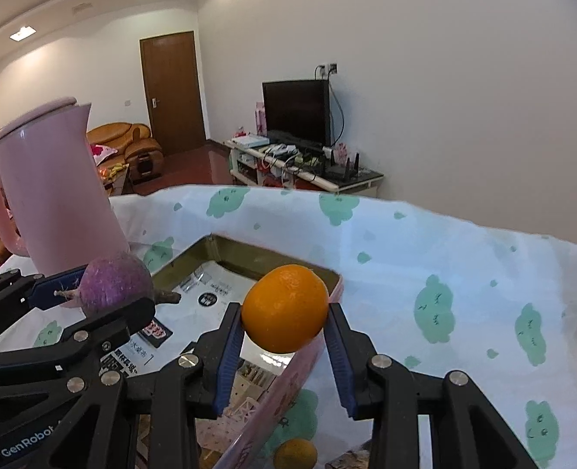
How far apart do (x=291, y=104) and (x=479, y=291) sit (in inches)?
72.38

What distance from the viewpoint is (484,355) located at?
171mm

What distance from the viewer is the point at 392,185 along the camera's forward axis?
56.35 inches

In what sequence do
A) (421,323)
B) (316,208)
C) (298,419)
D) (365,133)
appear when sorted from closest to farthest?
(298,419), (421,323), (316,208), (365,133)

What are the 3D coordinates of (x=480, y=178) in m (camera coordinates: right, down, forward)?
(0.875, -0.260, 0.960)

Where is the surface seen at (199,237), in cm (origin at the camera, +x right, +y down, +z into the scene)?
(-10.8, 0.3, 31.0)

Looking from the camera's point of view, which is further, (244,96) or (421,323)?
(244,96)

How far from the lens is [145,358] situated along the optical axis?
7.36 inches

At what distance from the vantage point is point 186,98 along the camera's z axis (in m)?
3.630

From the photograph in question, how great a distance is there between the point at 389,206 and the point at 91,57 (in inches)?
181.25

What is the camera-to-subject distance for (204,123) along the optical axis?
3.979 meters

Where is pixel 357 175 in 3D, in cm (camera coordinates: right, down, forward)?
(38.8, -33.7, 144.5)

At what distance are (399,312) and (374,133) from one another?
141.3 cm

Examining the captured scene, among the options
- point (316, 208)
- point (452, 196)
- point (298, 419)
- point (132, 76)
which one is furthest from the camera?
point (132, 76)

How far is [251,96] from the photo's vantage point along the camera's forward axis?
247.3 centimetres

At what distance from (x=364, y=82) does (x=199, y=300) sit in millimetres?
1532

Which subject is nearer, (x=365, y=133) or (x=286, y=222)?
(x=286, y=222)

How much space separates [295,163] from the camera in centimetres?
162.5

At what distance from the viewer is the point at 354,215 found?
0.884 feet

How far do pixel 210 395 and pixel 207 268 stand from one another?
22.8 centimetres

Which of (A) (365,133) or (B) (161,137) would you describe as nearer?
(A) (365,133)

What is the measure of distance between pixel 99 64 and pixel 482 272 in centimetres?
465.6

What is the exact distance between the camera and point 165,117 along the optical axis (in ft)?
11.724
